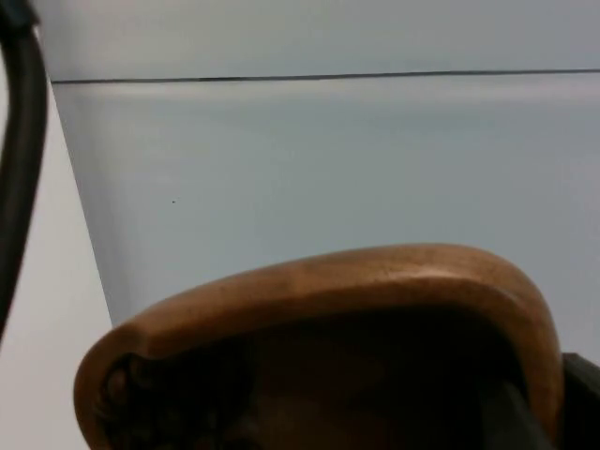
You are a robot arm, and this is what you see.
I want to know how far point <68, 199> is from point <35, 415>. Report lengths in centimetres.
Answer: around 19 cm
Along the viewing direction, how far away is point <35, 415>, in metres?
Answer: around 0.50 m
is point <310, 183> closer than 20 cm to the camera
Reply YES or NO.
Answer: NO
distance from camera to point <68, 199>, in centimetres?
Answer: around 53 cm
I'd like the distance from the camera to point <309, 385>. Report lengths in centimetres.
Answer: around 13 cm
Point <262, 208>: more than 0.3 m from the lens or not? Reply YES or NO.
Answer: YES
